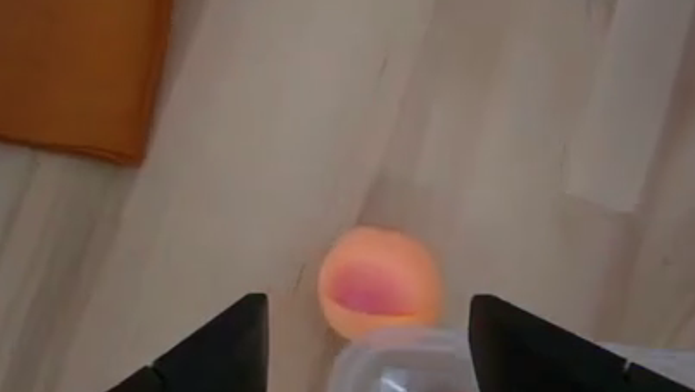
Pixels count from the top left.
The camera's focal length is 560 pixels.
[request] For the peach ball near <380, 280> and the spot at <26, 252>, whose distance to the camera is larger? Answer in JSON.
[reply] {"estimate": "spot at <26, 252>"}
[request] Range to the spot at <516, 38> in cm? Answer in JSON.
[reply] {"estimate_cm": 30.0}
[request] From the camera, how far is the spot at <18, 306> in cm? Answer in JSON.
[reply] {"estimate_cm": 25.6}
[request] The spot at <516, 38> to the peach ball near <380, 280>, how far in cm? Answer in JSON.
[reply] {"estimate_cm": 15.6}
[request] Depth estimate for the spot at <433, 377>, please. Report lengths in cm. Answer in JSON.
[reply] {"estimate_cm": 26.7}
